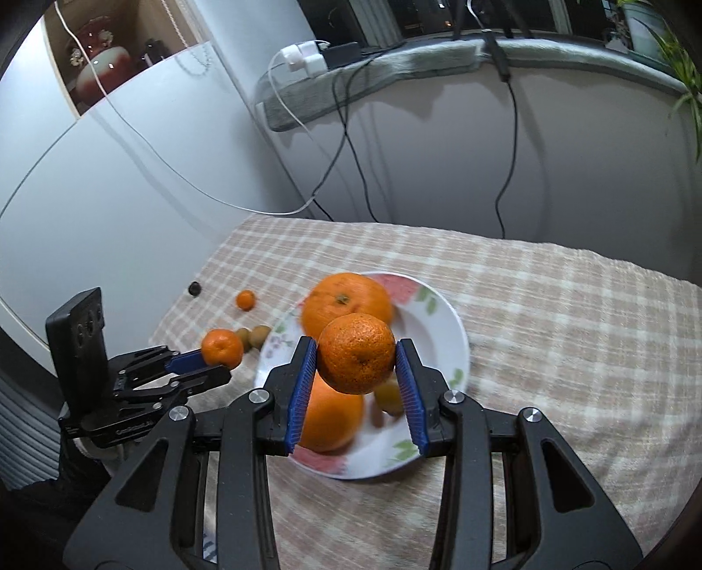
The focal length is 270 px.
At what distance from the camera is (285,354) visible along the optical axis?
0.792 feet

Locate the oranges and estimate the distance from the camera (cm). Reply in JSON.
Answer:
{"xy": [331, 421], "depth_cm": 14.9}

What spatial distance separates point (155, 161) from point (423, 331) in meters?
0.50

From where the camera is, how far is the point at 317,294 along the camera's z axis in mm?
210

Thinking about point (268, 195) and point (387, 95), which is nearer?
point (387, 95)

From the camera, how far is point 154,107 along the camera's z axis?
0.31 m

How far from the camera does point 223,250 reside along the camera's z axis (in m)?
0.47

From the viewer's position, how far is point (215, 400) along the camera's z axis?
255mm

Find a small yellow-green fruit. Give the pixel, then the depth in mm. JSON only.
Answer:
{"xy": [391, 393], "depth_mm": 176}

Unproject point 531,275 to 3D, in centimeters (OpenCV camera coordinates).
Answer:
(17.3, -0.2, 22.0)

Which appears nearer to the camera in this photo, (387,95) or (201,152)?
(387,95)

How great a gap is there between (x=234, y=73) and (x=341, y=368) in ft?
1.98

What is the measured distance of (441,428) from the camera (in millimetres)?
69

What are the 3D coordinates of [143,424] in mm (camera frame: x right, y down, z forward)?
(-142, 100, 121)

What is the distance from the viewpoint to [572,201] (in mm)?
293

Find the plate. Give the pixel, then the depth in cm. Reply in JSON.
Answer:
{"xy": [439, 325], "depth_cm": 20.1}

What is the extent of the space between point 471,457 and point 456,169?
0.41 m

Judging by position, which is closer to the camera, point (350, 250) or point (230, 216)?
point (350, 250)

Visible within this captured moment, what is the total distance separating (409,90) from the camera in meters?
0.31

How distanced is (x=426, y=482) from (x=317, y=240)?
31.7 cm
